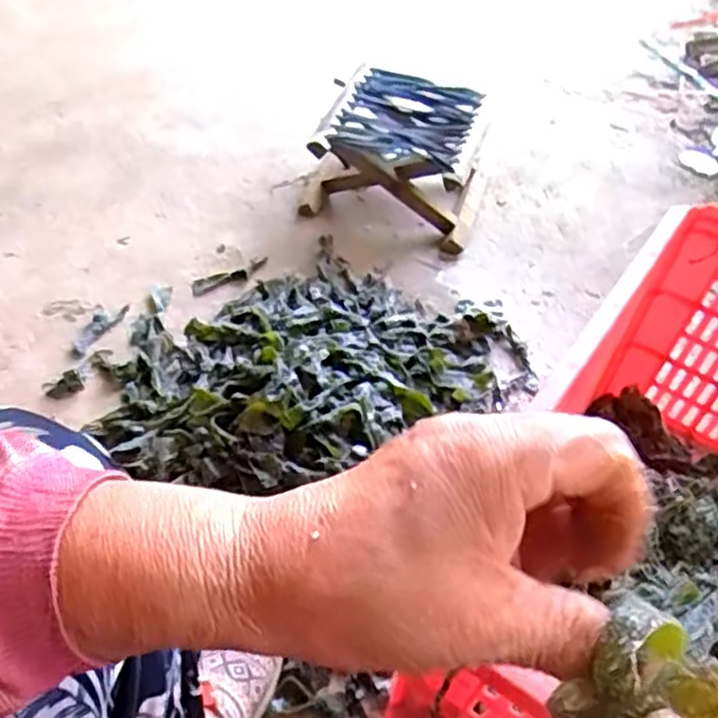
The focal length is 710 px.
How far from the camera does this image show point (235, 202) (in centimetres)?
108.5

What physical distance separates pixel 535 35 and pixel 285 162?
73.0 cm

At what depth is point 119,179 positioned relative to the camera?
1135 mm

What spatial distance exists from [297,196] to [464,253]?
0.281 m

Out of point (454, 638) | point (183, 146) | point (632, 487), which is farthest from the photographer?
point (183, 146)

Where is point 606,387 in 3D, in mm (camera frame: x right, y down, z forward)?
(303, 35, 870)

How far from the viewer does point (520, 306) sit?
1011 mm

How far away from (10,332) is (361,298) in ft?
1.509

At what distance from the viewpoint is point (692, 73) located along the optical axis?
1.534m

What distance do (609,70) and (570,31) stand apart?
0.134 meters

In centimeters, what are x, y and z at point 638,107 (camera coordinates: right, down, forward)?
(56.3, -50.8, 143.4)

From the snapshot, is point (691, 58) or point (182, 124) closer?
point (182, 124)

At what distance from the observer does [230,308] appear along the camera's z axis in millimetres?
919

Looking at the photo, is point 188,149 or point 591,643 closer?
point 591,643

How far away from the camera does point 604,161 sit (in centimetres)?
128.2

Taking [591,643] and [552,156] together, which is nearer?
[591,643]

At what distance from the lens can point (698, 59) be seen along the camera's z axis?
1.570 metres

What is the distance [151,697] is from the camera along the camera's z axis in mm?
345

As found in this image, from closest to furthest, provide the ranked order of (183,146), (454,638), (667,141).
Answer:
(454,638) < (183,146) < (667,141)

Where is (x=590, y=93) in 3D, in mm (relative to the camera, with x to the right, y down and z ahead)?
(475, -545, 1456)

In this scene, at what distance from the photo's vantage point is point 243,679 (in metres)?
0.580

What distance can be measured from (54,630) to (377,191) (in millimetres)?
977

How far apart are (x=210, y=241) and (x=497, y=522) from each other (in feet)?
2.943
